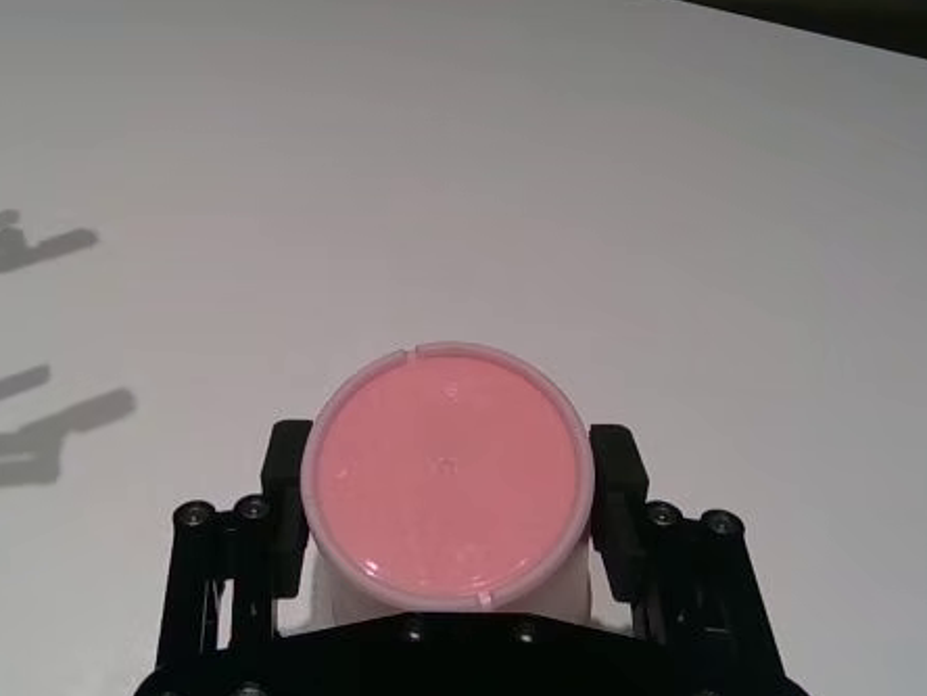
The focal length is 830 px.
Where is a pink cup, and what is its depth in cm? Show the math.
Pixel: (447, 467)
Edges: (301, 482), (591, 482)
Apparent span = 591 - 301 = 290 px
True span ≈ 5.4 cm
Distance from the camera = focal length · true span / apparent span = 830 · 5.4 / 290 = 15.5 cm
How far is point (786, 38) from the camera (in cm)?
35.4
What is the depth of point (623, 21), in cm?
36.8
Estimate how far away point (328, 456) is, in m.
0.159
